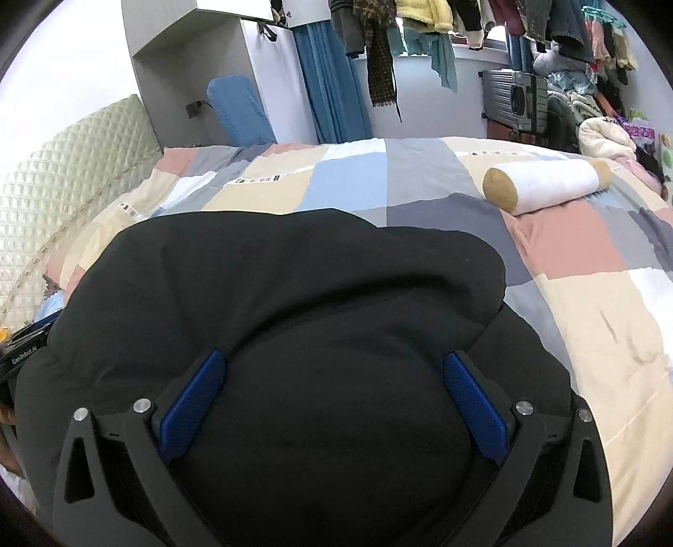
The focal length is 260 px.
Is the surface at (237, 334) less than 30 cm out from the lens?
yes
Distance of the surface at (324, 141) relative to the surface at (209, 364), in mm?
around 2118 mm
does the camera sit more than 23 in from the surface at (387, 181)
no
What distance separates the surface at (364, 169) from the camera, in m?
around 0.50 m
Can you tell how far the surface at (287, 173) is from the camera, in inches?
around 23 in
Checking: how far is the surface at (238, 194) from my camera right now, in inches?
around 21 in
